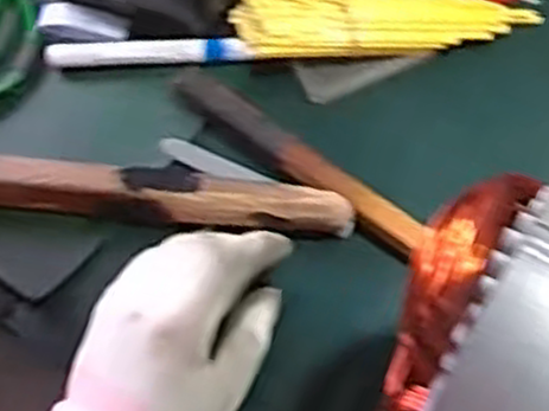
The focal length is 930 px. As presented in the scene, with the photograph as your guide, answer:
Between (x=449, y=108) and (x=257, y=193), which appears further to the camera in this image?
(x=449, y=108)

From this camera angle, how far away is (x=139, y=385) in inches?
18.62

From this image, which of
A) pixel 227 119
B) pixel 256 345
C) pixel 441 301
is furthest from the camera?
pixel 227 119

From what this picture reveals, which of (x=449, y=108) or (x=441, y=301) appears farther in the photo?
(x=449, y=108)

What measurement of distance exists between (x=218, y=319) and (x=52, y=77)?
23.5cm

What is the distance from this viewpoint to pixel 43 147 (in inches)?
24.60

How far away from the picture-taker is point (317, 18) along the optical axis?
0.59 m

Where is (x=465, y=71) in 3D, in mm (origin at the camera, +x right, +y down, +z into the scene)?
(126, -89, 604)

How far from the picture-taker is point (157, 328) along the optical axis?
1.536ft

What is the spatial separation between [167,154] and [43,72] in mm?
108

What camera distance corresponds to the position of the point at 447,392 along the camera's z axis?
1.082 feet

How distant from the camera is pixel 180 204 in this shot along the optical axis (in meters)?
0.55

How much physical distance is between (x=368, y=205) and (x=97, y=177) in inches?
6.25

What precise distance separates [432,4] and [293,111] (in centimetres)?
11.5

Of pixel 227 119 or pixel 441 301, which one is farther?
pixel 227 119

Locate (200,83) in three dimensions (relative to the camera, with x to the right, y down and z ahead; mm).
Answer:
(-47, -78, 598)

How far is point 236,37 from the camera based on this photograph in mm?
603

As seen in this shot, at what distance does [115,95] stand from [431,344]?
33.9cm

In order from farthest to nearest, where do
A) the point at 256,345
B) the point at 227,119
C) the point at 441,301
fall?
the point at 227,119, the point at 256,345, the point at 441,301

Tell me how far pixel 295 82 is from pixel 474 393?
12.58 inches

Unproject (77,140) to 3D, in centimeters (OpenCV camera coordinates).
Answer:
(-12.7, -4.3, 61.7)

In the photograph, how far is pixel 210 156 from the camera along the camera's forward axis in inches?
22.90

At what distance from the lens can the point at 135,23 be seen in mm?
632
